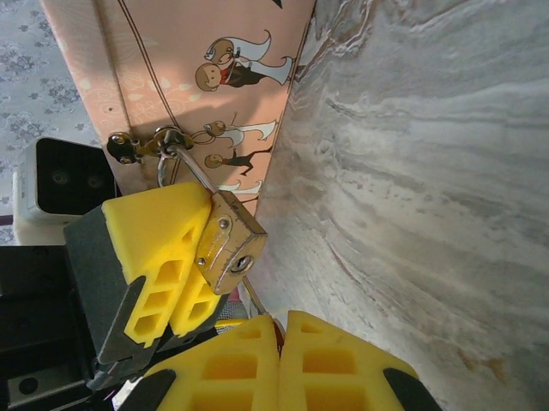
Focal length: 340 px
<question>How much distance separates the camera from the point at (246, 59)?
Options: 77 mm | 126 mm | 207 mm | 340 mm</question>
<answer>126 mm</answer>
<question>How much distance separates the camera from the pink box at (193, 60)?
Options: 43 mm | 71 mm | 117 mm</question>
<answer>117 mm</answer>
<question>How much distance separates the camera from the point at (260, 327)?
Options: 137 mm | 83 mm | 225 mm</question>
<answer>83 mm</answer>
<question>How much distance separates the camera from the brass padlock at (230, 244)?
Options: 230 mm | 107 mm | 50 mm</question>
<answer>107 mm</answer>
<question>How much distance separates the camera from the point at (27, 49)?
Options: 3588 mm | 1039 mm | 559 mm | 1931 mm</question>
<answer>559 mm</answer>
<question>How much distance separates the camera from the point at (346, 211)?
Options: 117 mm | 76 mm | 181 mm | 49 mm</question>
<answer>117 mm</answer>
